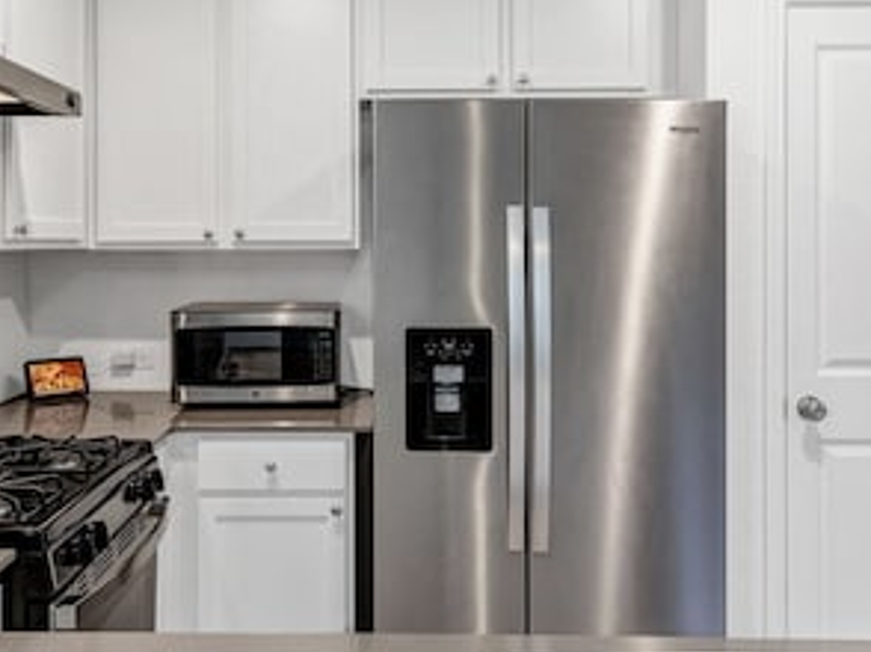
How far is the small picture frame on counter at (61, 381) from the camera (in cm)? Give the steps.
Edges: (23, 378), (89, 378)
Actual size ≈ 21.0 cm
Size in pixels = 89 − 23 = 66 px
Focal length ≈ 960 px
Distance from the camera = focal length × actual size ÷ size in pixels = 960 × 21.0 ÷ 66 = 305.5 cm
